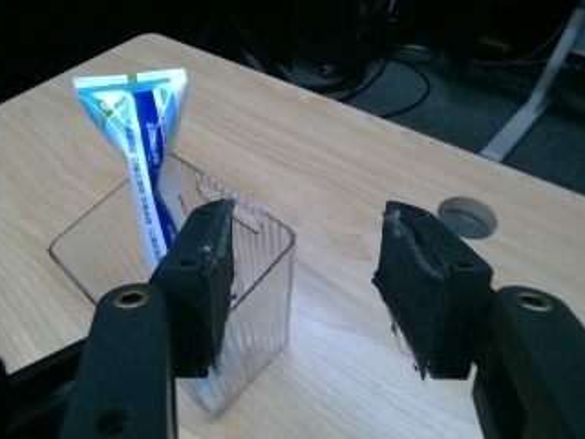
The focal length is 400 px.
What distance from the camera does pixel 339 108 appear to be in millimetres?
466

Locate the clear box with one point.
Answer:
(255, 275)

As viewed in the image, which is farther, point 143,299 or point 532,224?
point 532,224

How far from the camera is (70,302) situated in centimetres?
30.5

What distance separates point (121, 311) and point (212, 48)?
1.475 m

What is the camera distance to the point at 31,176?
1.317 feet

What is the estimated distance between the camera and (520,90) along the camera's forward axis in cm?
160.6

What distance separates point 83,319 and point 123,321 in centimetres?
27.5

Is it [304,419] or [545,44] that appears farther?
[545,44]

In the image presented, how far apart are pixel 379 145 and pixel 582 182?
118.0 centimetres

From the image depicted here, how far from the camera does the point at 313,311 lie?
0.297 meters

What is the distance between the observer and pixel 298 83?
5.438 ft

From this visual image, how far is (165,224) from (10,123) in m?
0.396

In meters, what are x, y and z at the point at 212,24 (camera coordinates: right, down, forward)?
(-0.266, -0.649, 1.309)

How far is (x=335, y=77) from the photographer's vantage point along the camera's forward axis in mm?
1685

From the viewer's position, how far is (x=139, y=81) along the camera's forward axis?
212 mm

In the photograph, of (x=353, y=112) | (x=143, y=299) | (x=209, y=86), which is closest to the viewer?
(x=143, y=299)

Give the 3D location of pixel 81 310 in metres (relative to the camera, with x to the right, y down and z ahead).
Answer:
(-0.164, 0.071, 0.301)
